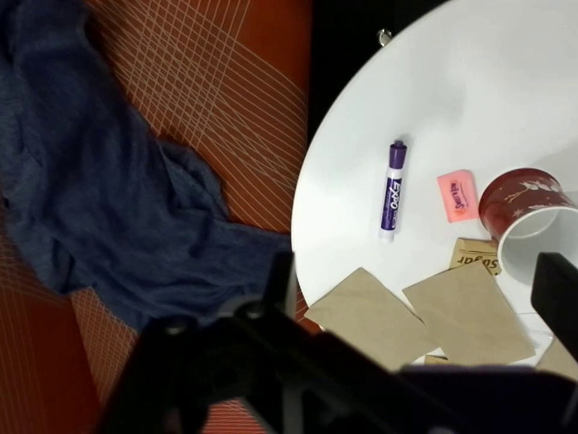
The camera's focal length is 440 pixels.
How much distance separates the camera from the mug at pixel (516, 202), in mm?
That's 410 mm.
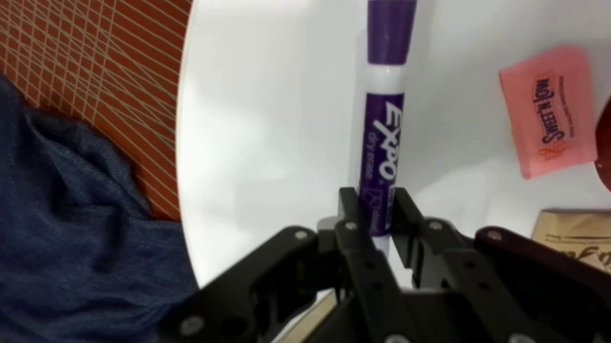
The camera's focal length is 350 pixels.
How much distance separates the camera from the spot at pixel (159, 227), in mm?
That's 480 mm.
